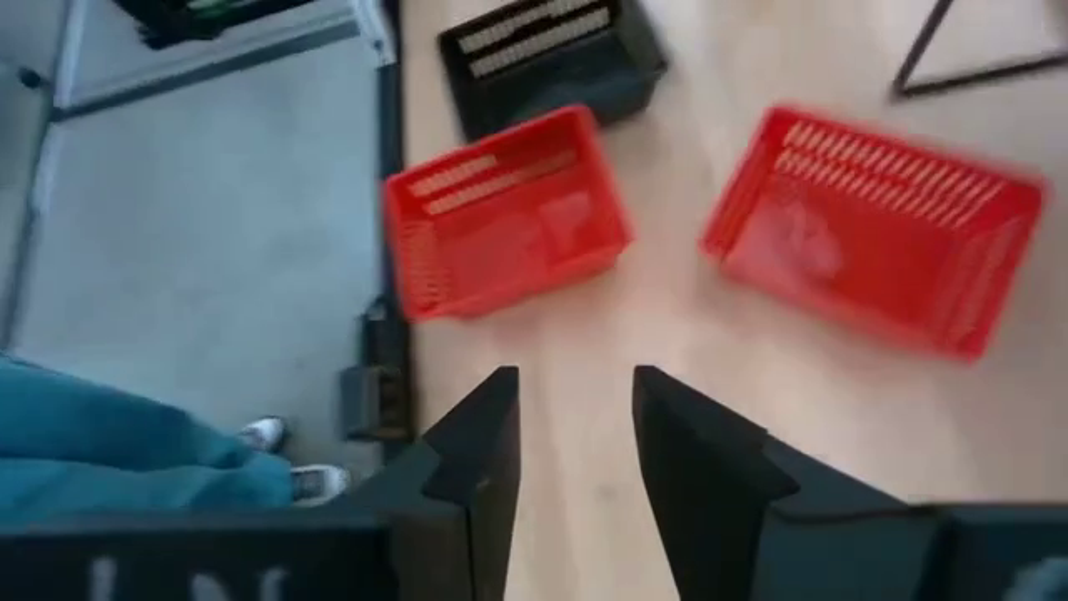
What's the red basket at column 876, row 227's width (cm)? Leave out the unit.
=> 10.8
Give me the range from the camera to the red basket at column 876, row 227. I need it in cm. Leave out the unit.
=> 35.4
